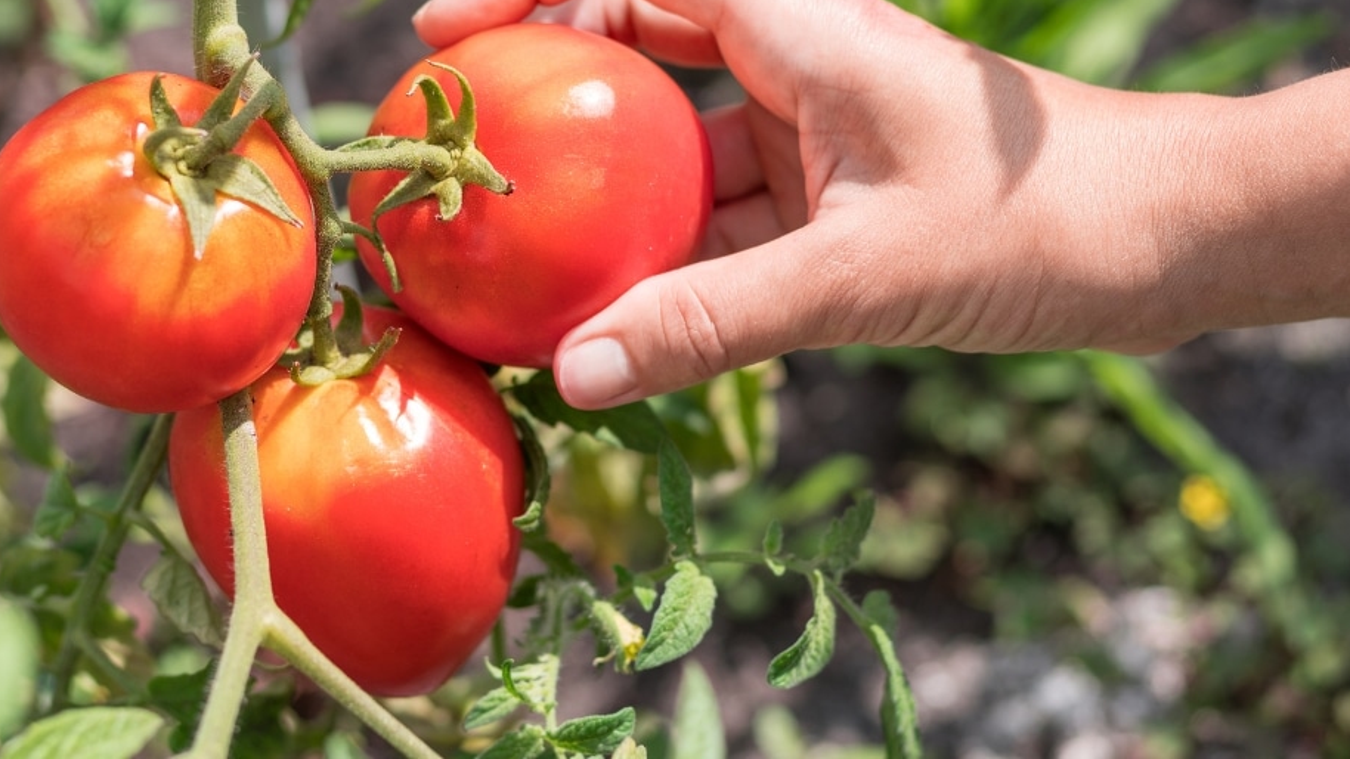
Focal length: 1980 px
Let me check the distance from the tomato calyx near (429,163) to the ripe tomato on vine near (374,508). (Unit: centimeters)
6.9 centimetres

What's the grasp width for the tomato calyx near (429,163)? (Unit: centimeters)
4.0 centimetres

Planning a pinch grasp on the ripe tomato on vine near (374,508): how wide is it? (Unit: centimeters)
6.8 centimetres

